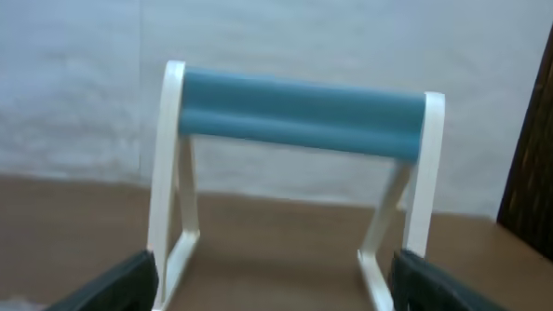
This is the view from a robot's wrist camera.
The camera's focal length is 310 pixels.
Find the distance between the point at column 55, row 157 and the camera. Around 616 mm.
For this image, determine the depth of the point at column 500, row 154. Around 674 mm.
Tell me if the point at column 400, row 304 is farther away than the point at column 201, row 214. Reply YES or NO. NO.
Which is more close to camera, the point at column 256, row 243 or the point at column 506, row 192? The point at column 256, row 243.
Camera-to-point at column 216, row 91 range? Around 324 mm.
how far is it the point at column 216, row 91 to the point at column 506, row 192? Around 711 mm.
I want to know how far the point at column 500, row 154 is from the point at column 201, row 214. Around 653 mm.
